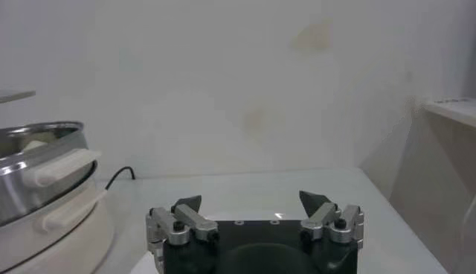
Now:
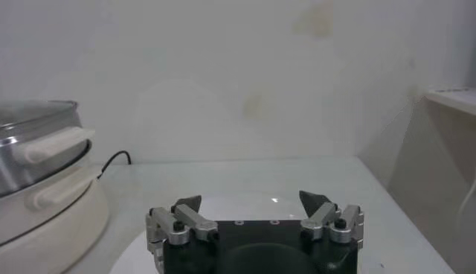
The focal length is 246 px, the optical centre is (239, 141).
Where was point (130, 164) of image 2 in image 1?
[134, 179]
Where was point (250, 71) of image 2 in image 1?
[250, 86]
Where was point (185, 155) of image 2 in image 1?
[188, 169]
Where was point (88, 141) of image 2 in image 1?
[94, 161]
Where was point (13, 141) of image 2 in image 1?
[23, 166]
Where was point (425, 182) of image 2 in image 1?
[427, 192]
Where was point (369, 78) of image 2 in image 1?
[367, 91]
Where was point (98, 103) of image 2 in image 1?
[102, 121]
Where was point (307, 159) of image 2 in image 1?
[309, 172]
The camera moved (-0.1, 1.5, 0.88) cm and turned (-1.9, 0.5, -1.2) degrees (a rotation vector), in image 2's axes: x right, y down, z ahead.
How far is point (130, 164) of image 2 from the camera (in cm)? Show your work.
In image 1: (134, 179)
Lens distortion: small
With the camera's turn undone = (134, 179) rotated by (1.9, -0.5, 1.2) degrees = (131, 169)
Disparity in y = 169 − 164 = 5 px, too small to triangulate
Depth ≈ 69.6 cm
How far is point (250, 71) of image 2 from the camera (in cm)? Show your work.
In image 1: (250, 86)
Lens distortion: small
With the camera's turn undone = (250, 86) rotated by (1.9, -0.5, 1.2) degrees = (249, 78)
Disparity in y = 78 − 71 = 7 px, too small to triangulate
Depth ≈ 56.9 cm
